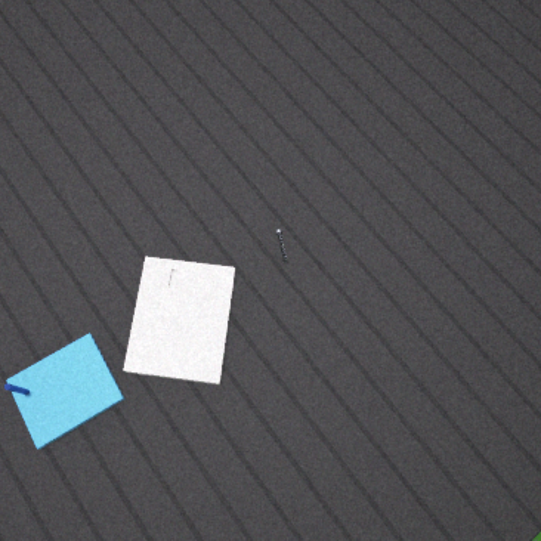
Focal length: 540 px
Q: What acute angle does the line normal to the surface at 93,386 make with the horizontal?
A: 90 degrees
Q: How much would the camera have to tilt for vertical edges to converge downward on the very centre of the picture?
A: 19 degrees
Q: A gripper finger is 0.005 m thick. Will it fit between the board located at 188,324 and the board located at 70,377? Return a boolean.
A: true
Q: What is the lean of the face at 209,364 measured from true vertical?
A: 90 degrees
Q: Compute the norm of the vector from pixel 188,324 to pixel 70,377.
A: 0.109 m
